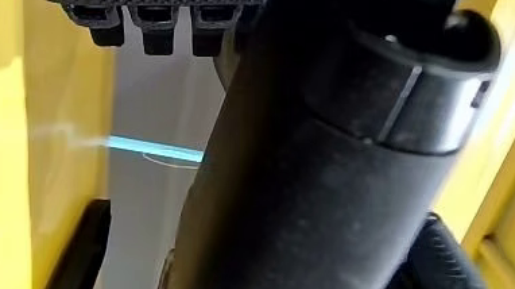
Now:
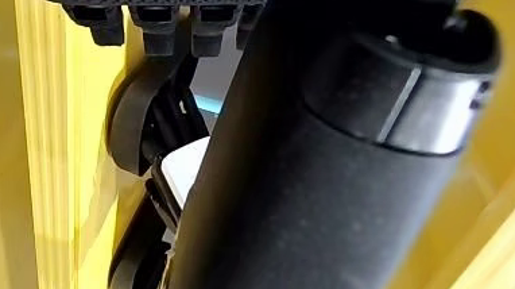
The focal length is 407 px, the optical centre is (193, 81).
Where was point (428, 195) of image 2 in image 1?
on the gripper
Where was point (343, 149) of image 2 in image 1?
on the gripper
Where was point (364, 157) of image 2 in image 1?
on the gripper
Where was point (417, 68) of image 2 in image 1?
on the gripper
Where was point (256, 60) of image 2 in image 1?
on the gripper
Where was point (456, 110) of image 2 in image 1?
on the gripper
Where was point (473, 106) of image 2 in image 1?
on the gripper
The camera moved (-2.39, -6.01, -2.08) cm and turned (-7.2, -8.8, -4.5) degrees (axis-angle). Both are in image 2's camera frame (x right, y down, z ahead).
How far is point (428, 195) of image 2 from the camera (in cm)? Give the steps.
Same point in image 1: it moves with the camera, so can't triangulate
Depth by eye ~ 6.6 cm
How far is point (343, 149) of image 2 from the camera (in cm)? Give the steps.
Same point in image 1: it moves with the camera, so can't triangulate
Depth by eye ~ 6.2 cm
